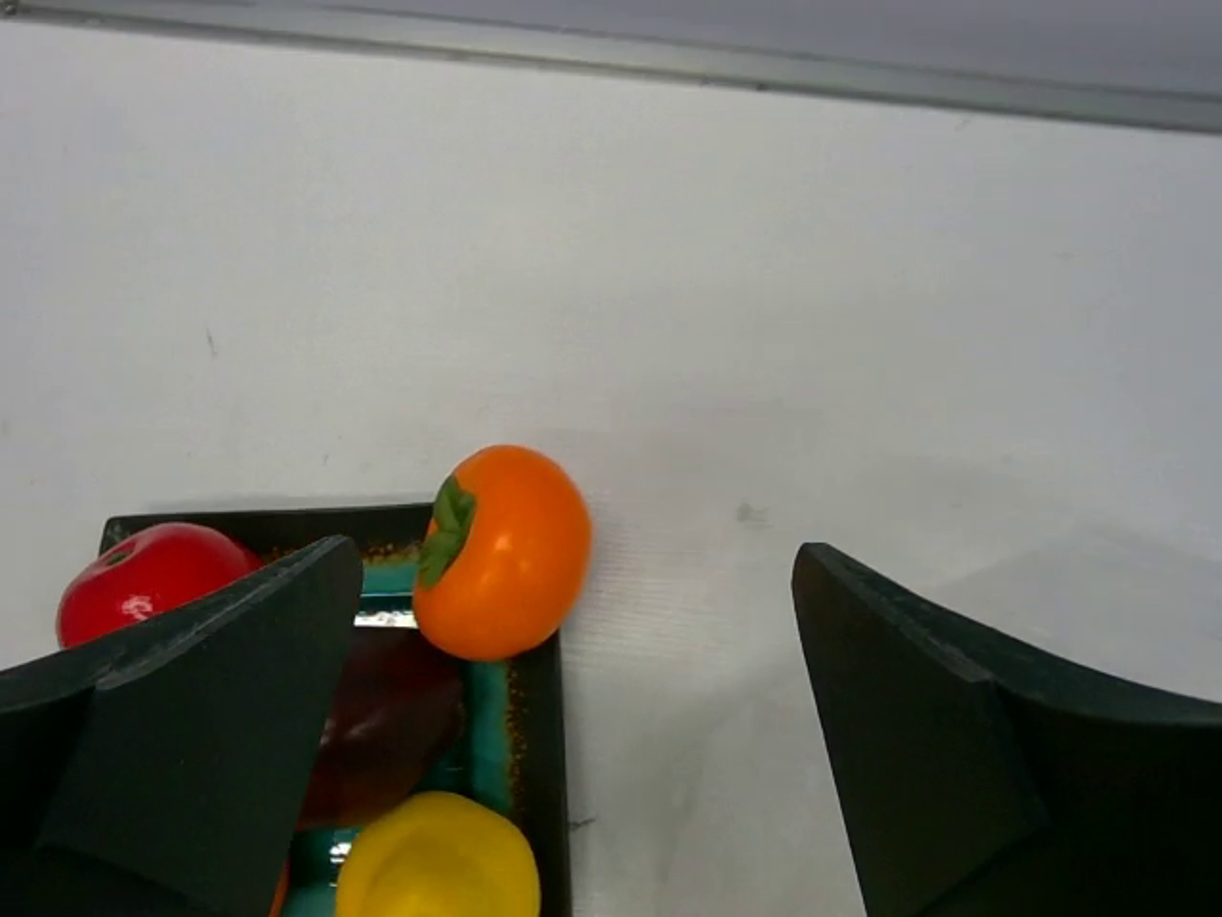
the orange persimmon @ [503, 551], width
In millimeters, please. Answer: About 66 millimeters.
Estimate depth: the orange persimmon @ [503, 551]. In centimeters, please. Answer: Estimated at 28.1 centimeters.
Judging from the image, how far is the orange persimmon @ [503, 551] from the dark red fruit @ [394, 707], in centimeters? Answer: That's roughly 7.8 centimeters.
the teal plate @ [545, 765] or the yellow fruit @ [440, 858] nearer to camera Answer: The yellow fruit sits closer.
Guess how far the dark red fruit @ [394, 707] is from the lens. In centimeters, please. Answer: Close to 29.2 centimeters.
